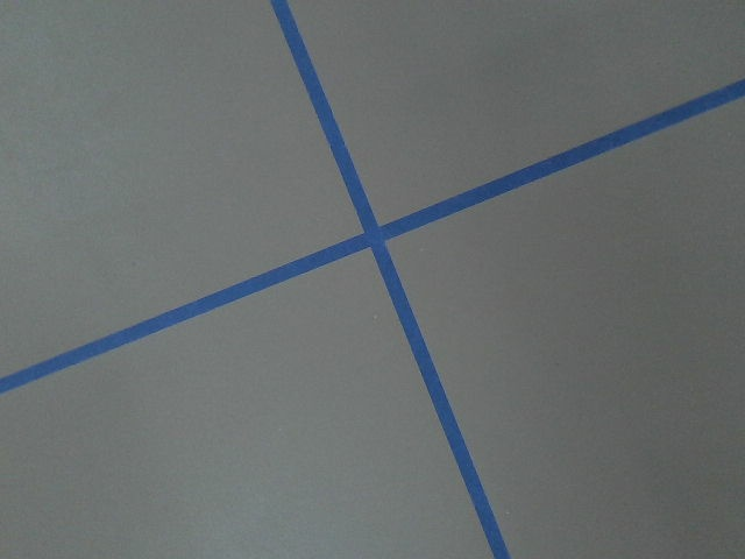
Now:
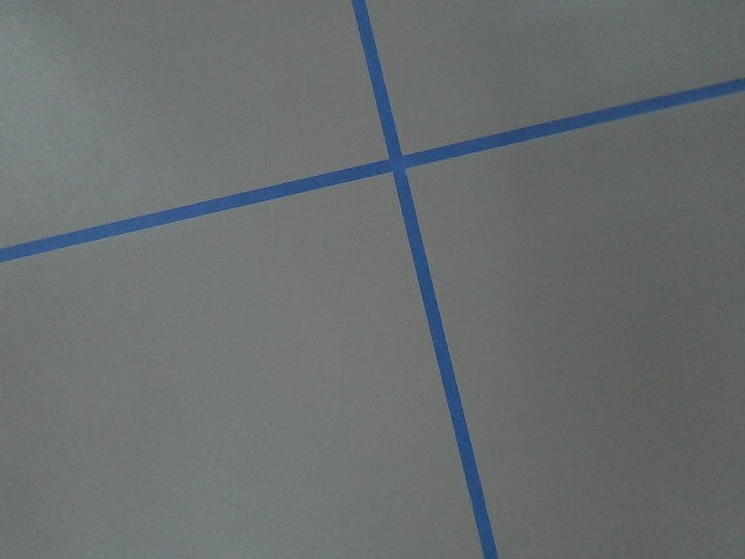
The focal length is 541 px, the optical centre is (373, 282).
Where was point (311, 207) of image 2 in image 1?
[289, 299]
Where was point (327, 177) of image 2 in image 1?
[301, 263]
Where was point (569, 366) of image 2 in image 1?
[596, 433]
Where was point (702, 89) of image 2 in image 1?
[719, 92]
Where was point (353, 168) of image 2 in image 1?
[327, 249]
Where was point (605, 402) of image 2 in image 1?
[641, 467]
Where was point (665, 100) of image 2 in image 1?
[675, 114]
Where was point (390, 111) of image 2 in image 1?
[358, 178]
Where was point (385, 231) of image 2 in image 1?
[373, 313]
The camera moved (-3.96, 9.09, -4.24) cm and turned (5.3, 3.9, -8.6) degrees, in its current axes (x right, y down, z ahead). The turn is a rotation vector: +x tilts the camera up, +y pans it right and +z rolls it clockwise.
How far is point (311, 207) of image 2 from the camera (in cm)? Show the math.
Same point in image 1: (289, 299)
Lens distortion: small
Corrected for the turn = (289, 299) rotated by (-5.3, -3.9, 8.6) degrees = (245, 334)
Parallax in y = 334 − 207 = 127 px
Pixels from centre = 334 − 282 = 52 px
Depth = (focal length × move down − pixels from centre × move ahead) / parallax = (541 × 9.09 − 52 × (-4.24)) / 127 = (4917.69 − (-220.48)) / 127 = 5138.17 / 127 = 40.5 cm
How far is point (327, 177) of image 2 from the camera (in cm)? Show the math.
Same point in image 1: (301, 263)
Lens distortion: small
Corrected for the turn = (301, 263) rotated by (-5.3, -3.9, 8.6) degrees = (263, 300)
Parallax in y = 300 − 177 = 123 px
Pixels from centre = 300 − 282 = 18 px
Depth = (focal length × move down − pixels from centre × move ahead) / parallax = (541 × 9.09 − 18 × (-4.24)) / 123 = (4917.69 − (-76.32)) / 123 = 4994.01 / 123 = 40.6 cm
